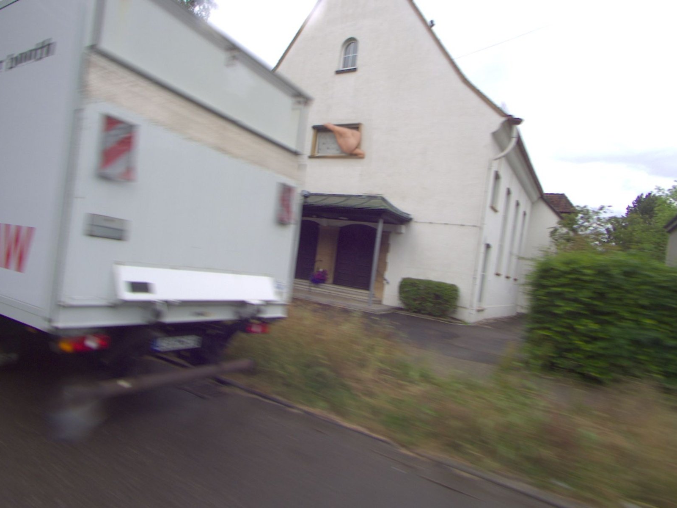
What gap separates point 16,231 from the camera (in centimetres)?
308

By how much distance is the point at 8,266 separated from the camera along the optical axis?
3109 mm

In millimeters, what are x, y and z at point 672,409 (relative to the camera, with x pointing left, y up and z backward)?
(-4828, -2176, -6154)

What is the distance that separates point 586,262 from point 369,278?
936 centimetres

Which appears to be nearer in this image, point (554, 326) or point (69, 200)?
point (69, 200)

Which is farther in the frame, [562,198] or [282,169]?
[562,198]

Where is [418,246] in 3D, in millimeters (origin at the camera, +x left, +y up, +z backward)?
(-2777, 244, -14643)

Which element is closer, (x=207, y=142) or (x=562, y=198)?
(x=207, y=142)

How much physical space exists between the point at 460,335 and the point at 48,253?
956 cm

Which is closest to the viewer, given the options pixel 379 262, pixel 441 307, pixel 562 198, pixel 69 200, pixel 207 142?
pixel 69 200

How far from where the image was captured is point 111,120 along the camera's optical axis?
9.33 ft

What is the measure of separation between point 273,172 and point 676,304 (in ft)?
19.9

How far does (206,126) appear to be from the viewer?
366 centimetres

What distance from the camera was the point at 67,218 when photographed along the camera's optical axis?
2698 millimetres

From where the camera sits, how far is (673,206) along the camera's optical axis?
88.7 feet

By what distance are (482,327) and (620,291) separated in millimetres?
6936

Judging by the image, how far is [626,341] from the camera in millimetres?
6384

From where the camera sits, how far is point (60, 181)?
9.10 ft

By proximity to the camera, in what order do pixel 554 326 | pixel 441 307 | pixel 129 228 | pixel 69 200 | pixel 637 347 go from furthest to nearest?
pixel 441 307, pixel 554 326, pixel 637 347, pixel 129 228, pixel 69 200

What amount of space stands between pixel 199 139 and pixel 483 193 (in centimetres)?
1183

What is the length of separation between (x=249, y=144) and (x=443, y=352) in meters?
5.67

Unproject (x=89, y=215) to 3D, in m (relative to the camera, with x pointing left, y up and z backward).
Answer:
(1.63, 0.24, -2.67)

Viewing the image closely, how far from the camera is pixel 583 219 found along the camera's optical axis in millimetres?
21258
